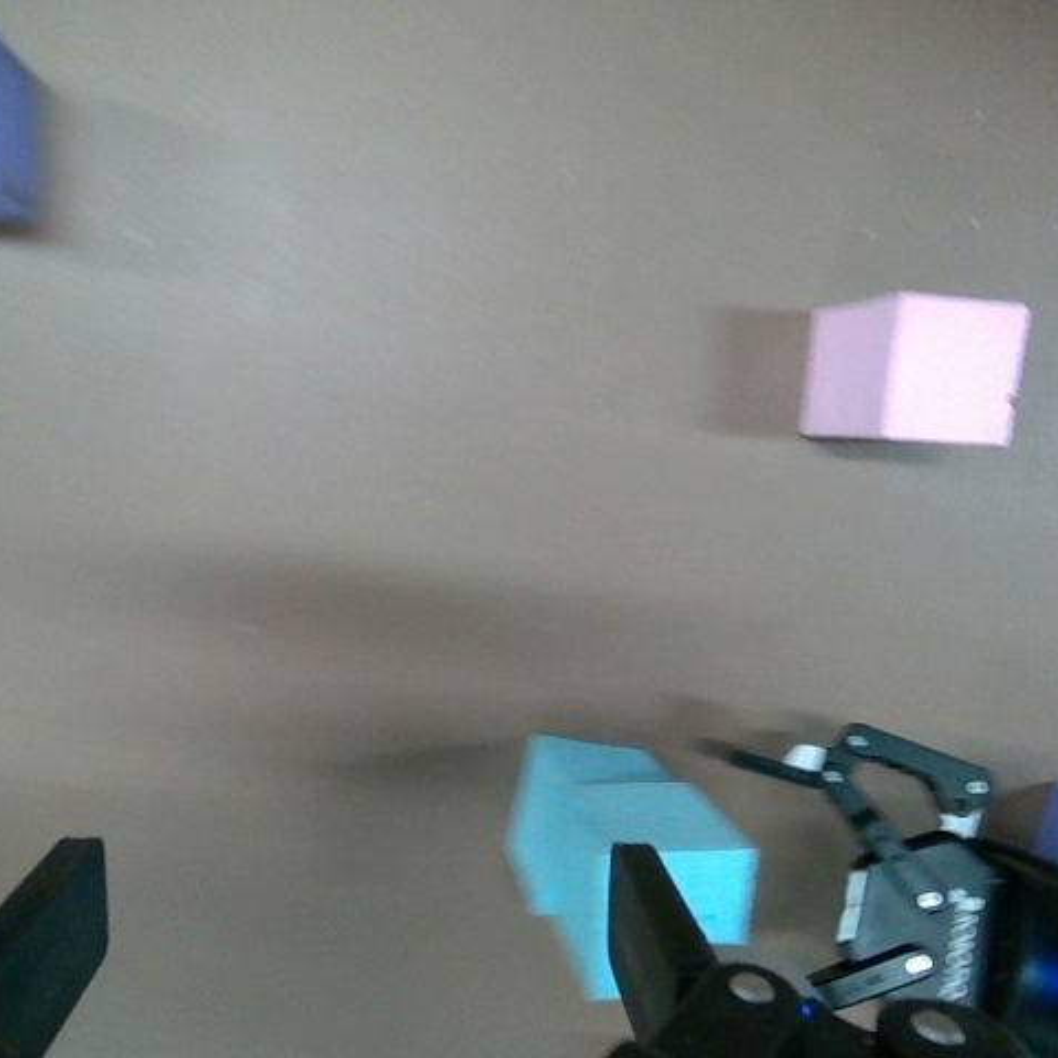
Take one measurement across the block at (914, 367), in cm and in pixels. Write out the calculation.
Real size: about 5.9 cm
Edge pixels: (911, 439), (918, 294)
Apparent size = sqrt((918 - 911)^2 + (439 - 294)^2) = 145 px
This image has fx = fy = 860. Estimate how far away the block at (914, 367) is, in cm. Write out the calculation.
Distance from the camera = focal length * real size / apparent size = 860 * 5.9 / 145 = 35.0 cm
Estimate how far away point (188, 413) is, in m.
0.382
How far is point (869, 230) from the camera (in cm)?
40.7
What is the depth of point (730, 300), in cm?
40.4
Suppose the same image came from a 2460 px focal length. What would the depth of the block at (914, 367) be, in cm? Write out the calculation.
Distance from the camera = focal length * real size / apparent size = 2460 * 5.9 / 145 = 100.1 cm
